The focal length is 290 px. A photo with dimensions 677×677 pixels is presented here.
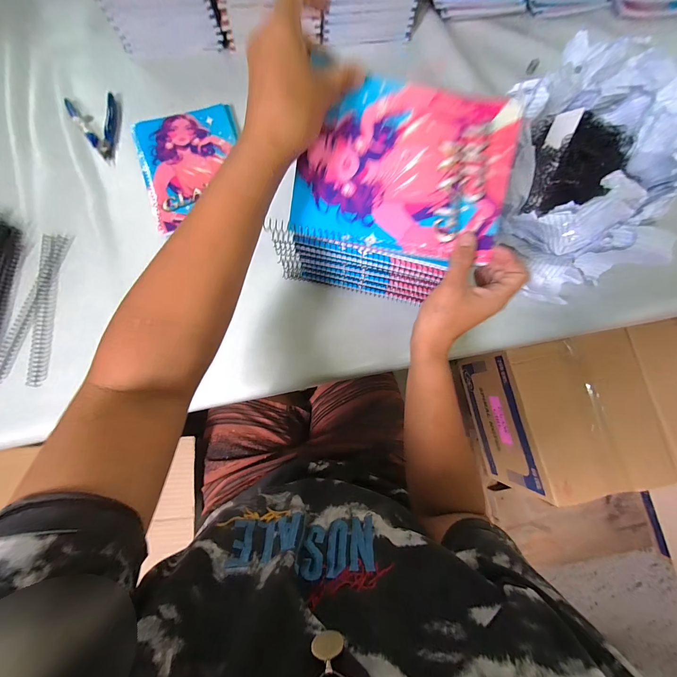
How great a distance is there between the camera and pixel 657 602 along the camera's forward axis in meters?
1.043

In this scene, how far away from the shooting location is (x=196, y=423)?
524 millimetres

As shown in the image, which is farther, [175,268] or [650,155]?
[650,155]

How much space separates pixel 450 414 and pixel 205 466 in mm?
407

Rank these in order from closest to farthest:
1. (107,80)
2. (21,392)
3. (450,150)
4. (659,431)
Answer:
(450,150), (21,392), (107,80), (659,431)

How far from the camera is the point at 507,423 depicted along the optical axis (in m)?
0.820

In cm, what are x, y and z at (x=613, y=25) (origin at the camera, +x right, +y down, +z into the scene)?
(48.9, -55.5, 51.6)

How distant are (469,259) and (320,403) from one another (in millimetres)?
378

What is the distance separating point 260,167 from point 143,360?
0.160m

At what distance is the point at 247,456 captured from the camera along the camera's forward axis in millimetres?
476

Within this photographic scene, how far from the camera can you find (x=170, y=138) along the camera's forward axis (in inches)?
17.57

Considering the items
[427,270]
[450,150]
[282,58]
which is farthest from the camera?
[427,270]

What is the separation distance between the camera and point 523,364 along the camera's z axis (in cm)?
75.6

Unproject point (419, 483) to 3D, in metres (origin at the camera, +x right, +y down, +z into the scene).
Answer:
(0.091, 0.161, 0.324)

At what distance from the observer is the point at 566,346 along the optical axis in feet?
2.478

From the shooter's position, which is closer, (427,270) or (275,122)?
(275,122)

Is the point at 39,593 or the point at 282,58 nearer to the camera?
the point at 39,593

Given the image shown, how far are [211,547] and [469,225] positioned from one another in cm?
34.8

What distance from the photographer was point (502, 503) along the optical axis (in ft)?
3.120

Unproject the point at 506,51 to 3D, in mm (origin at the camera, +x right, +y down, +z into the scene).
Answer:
(306, -522, 530)

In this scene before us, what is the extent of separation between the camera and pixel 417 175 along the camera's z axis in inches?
11.04

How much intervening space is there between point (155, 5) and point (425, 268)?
1.858 ft

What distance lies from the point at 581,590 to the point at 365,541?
143.1 centimetres
